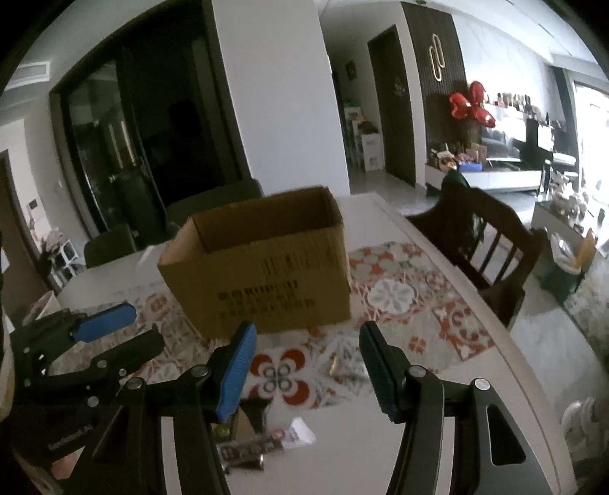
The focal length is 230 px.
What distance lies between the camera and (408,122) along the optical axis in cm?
222.7

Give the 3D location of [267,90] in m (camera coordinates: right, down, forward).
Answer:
(-0.235, -0.982, 1.070)

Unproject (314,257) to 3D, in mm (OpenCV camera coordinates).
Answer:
(7, -5, 253)

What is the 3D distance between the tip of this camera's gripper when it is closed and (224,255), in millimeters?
153

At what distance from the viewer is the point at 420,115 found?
6.284 ft

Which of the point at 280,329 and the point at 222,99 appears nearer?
the point at 280,329

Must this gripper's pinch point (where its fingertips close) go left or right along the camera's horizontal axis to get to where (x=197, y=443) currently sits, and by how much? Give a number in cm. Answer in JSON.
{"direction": "left", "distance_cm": 3.1}

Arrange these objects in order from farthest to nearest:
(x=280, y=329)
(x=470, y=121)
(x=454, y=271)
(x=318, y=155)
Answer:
(x=470, y=121)
(x=318, y=155)
(x=454, y=271)
(x=280, y=329)

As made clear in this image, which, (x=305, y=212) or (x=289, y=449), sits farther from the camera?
(x=305, y=212)

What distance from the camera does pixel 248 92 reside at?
105.6 centimetres

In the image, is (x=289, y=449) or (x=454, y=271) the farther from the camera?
(x=454, y=271)

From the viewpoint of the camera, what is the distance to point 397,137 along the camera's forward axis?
263.8cm

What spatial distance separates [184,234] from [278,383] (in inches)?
10.11

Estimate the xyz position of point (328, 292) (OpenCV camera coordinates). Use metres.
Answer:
(0.025, 0.037, 0.285)

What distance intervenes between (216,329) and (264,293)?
11.2 centimetres

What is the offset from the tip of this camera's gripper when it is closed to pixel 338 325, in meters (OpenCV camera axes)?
(0.041, 0.053, 0.192)

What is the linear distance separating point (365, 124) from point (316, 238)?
377.0cm

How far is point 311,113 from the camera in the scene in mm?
1186

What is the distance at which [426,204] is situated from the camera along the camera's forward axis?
2.22m

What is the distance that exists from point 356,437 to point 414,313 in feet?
0.62

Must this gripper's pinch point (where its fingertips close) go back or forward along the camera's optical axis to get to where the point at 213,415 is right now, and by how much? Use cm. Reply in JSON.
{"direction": "back", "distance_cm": 6.8}

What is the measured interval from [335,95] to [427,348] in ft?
4.61

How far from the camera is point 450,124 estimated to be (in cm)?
187.9

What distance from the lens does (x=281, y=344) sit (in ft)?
1.03

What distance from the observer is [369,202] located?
0.64 metres

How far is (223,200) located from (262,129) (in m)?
0.75

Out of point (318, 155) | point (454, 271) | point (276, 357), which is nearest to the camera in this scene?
point (276, 357)
